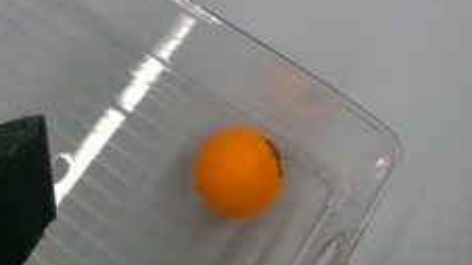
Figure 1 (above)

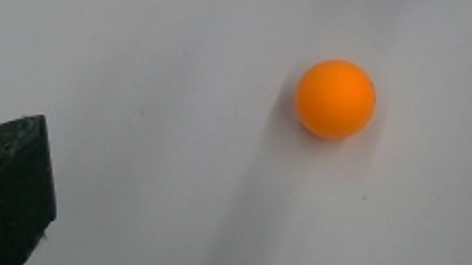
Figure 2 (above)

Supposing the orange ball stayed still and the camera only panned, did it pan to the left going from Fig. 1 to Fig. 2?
yes
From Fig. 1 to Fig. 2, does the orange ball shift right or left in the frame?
right
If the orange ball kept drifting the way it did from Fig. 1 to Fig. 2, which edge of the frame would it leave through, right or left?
right
